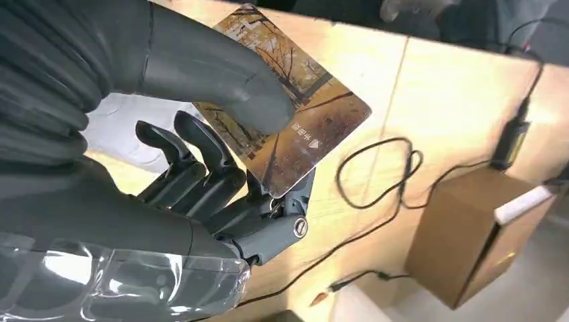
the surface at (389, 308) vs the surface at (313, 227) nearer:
the surface at (313, 227)
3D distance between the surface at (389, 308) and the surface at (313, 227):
0.400 meters
